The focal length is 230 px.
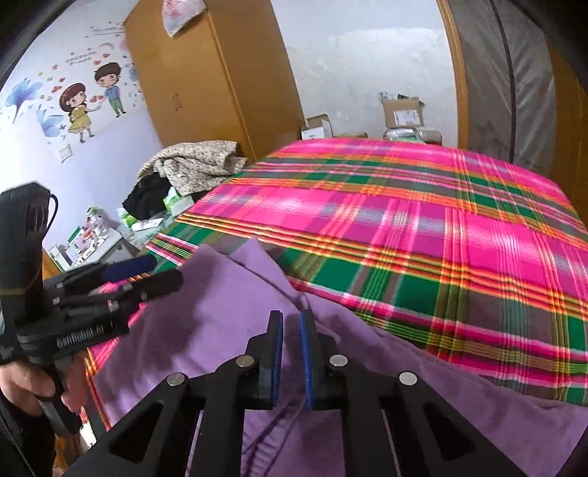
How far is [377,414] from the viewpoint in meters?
0.050

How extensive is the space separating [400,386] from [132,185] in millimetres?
1656

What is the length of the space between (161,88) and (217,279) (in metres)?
1.429

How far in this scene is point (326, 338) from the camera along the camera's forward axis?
0.097 meters

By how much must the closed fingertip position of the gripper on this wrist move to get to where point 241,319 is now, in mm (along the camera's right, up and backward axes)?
(-38, -10, -31)

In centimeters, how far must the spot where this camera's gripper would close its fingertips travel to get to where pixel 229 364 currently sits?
5.8

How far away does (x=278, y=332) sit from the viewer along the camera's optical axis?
0.340ft

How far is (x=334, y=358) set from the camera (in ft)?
0.262

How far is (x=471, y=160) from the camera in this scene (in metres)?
0.327

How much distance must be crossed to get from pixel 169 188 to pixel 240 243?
730mm

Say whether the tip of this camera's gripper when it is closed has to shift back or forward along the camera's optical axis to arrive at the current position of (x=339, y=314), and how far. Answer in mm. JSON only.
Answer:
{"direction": "forward", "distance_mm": 21}

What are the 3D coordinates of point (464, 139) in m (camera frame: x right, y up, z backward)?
(0.927, 0.634, -0.813)

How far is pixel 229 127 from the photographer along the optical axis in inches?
36.28

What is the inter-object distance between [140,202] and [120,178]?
0.640m

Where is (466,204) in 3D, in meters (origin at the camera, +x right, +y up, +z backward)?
(0.237, 0.072, -0.232)

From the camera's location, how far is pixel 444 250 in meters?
0.189

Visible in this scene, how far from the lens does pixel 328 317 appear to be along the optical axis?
15.1cm

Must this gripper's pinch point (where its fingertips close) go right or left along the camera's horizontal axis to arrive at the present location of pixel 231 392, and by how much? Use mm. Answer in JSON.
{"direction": "left", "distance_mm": 20}

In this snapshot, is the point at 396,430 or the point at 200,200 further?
the point at 200,200

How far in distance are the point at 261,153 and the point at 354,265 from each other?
3.332 feet

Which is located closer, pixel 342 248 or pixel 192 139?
pixel 342 248

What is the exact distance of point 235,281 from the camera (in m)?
0.185

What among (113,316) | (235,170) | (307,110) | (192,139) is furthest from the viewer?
(307,110)

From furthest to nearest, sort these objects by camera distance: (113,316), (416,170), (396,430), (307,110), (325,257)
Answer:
(307,110), (416,170), (325,257), (113,316), (396,430)

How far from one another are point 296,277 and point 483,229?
0.228 m

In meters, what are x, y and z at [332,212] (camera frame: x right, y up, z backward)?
(0.053, 0.058, -0.282)

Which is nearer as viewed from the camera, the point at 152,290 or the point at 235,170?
the point at 152,290
